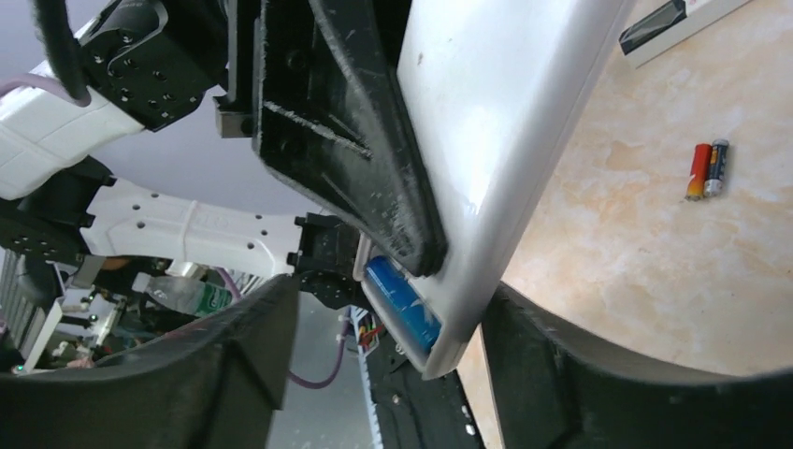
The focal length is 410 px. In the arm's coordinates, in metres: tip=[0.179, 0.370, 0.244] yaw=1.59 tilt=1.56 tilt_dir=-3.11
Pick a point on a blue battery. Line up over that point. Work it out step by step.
Blue battery: pixel (420, 320)
Going straight down, the gripper lands at: (385, 283)
Gap right in the image ≈ 0.014 m
Gap up in the image ≈ -0.019 m
Image right, in the arm's axes = (cos(yaw), sin(yaw)) = (cos(1.59), sin(1.59)) = (-0.019, 1.000)
Image up, in the arm's axes = (-sin(yaw), cos(yaw)) = (-1.000, -0.019)
Move = gap right × image right + gap up × image up = 0.014 × (-0.019, 1.000) + (-0.019) × (-1.000, -0.019) = (0.019, 0.014) m
Target = tip + move = (0.179, 0.370) + (0.019, 0.014) = (0.198, 0.384) m
Length of the move = √(0.019² + 0.014²) = 0.024 m
Lined up already (within 0.02 m)? 0.024 ≥ 0.02, so no
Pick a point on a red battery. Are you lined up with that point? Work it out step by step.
Red battery: pixel (695, 194)
Going straight down, the gripper lands at: (385, 283)
Gap right in the image ≈ 0.091 m
Gap up in the image ≈ 0.122 m
Image right, in the arm's axes = (cos(yaw), sin(yaw)) = (cos(1.59), sin(1.59)) = (-0.019, 1.000)
Image up, in the arm's axes = (-sin(yaw), cos(yaw)) = (-1.000, -0.019)
Move = gap right × image right + gap up × image up = 0.091 × (-0.019, 1.000) + 0.122 × (-1.000, -0.019) = (-0.124, 0.089) m
Target = tip + move = (0.179, 0.370) + (-0.124, 0.089) = (0.055, 0.459) m
Length of the move = √((-0.124)² + 0.089²) = 0.153 m
Lined up (within 0.02 m)? 0.153 ≥ 0.02, so no
